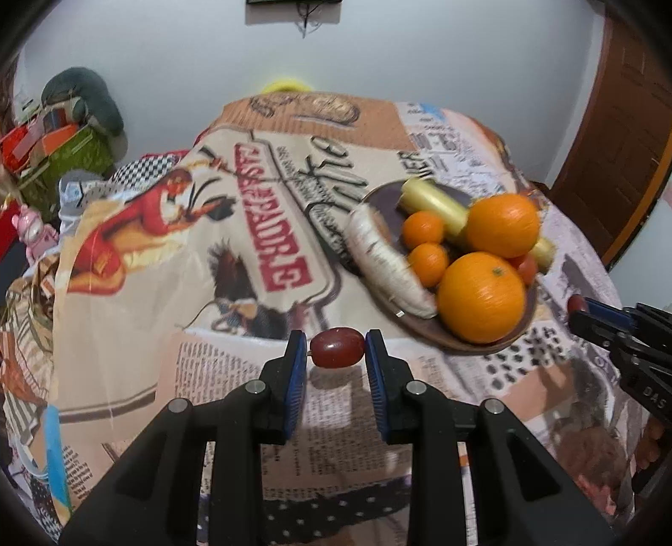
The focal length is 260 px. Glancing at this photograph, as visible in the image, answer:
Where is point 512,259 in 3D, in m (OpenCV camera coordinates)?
(0.145, -0.011, 0.179)

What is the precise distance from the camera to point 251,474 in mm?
45

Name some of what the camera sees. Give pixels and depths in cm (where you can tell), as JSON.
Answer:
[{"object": "small dark-red grape", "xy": [337, 348], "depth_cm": 11.7}, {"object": "wooden door", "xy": [625, 137]}, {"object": "plate", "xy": [426, 331], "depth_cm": 16.7}, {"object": "pale peeled banana", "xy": [385, 263], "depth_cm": 17.0}]

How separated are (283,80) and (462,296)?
1.235 m

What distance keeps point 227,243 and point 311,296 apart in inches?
3.36

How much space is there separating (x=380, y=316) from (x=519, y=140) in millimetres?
1936

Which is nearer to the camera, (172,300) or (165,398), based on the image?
(165,398)

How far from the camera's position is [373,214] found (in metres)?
0.205

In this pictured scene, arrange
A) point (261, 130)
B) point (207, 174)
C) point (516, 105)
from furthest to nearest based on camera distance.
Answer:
point (516, 105) → point (261, 130) → point (207, 174)

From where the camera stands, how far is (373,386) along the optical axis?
0.291 feet

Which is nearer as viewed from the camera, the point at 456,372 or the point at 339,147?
the point at 456,372

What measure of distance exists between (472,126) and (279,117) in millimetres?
408

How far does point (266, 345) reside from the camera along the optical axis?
0.540 feet

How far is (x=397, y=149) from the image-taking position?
40.0 centimetres

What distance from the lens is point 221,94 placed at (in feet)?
3.037

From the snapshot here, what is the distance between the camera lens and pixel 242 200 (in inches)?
9.74

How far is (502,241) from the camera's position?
0.517ft

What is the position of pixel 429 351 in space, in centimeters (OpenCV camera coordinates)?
(6.6, 5.6, 17.2)
